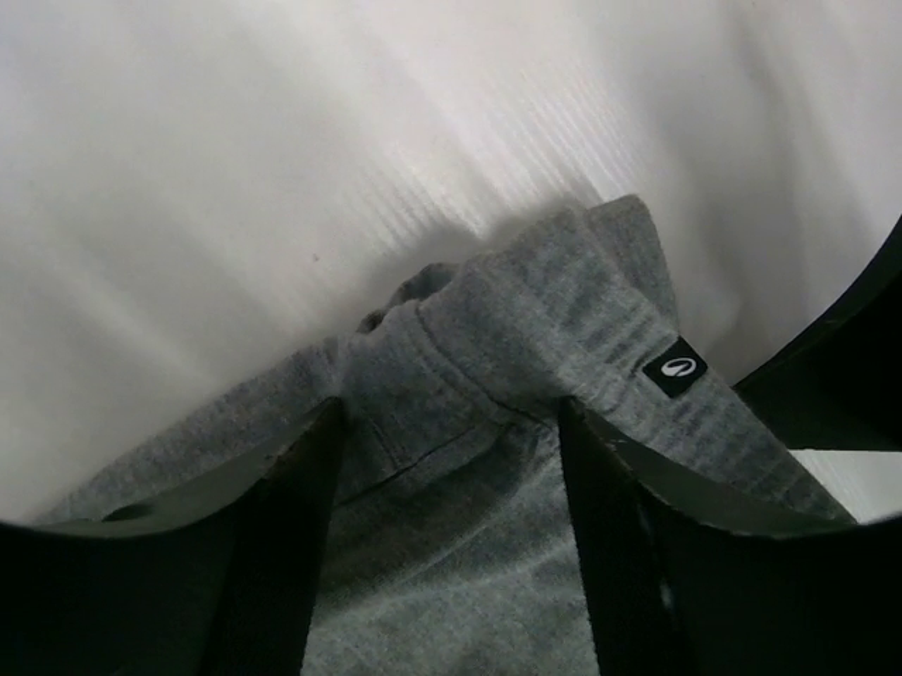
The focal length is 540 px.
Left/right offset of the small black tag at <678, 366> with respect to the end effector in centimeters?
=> right by 7.1cm
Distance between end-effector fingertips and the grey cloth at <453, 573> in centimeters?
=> 5.7cm
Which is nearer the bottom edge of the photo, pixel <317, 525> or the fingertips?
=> pixel <317, 525>
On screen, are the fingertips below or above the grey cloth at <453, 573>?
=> above
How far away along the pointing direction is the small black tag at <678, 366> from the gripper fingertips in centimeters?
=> 2.0cm
